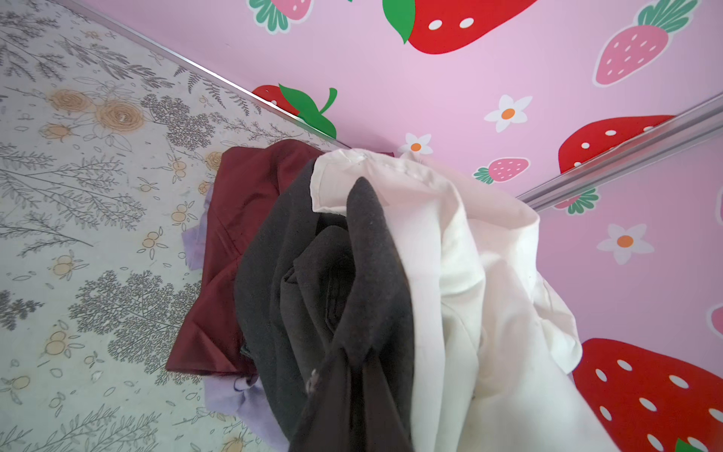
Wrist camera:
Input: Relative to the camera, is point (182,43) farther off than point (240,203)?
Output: Yep
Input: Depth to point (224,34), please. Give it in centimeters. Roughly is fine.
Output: 34
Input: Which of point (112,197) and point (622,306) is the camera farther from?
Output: point (622,306)
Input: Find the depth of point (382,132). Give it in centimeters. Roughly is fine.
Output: 44
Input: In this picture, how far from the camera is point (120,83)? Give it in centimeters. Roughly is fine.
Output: 30
